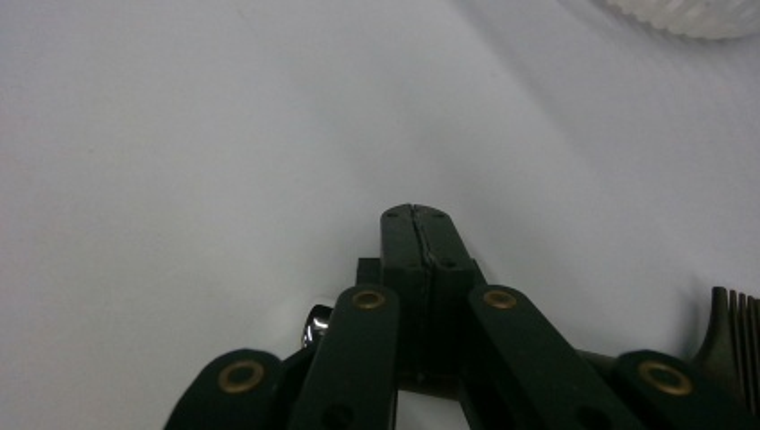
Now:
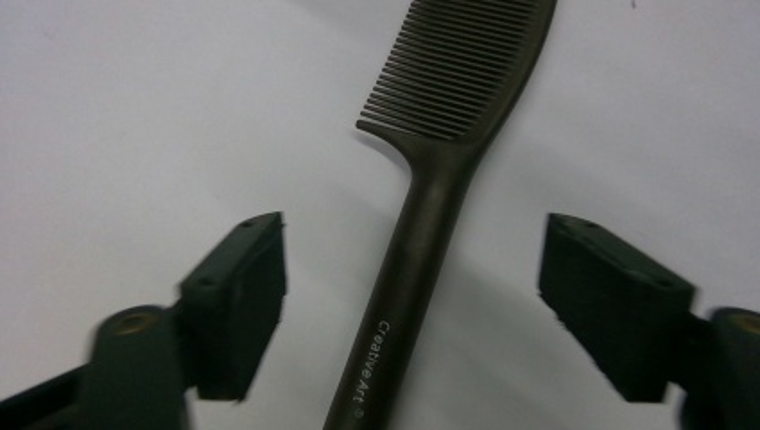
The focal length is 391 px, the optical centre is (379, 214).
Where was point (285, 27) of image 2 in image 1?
[515, 118]
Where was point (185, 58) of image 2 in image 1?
[390, 103]
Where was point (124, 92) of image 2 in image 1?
[306, 111]
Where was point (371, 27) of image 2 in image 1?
[610, 157]
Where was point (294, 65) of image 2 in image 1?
[514, 163]
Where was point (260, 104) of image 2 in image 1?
[462, 191]
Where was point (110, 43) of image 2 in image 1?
[309, 52]
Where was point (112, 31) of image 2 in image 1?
[316, 40]
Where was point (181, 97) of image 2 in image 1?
[372, 145]
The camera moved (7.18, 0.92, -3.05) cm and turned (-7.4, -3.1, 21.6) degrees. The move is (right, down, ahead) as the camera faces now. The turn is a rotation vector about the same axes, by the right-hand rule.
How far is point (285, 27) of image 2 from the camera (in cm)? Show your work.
In image 1: (515, 118)
Lens distortion: small
With the camera's turn undone = (515, 118) rotated by (7.4, 3.1, -21.6) degrees = (488, 10)
Disparity in x = 488 - 285 = 203 px
Pixels from centre = 488 - 379 = 109 px
Depth = (focal length * move right - pixels from centre * move ahead) / disparity = (391 * 7.18 - 109 * (-3.05)) / 203 = (2807.38 - (-332.45)) / 203 = 3139.83 / 203 = 15.5 cm
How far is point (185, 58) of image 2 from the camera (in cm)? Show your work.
In image 1: (390, 103)
Lens distortion: small
With the camera's turn undone = (390, 103) rotated by (7.4, 3.1, -21.6) degrees = (358, 47)
Disparity in x = 358 - 185 = 173 px
Pixels from centre = 358 - 379 = -21 px
Depth = (focal length * move right - pixels from centre * move ahead) / disparity = (391 * 7.18 - (-21) * (-3.05)) / 173 = (2807.38 - 64.05) / 173 = 2743.33 / 173 = 15.9 cm
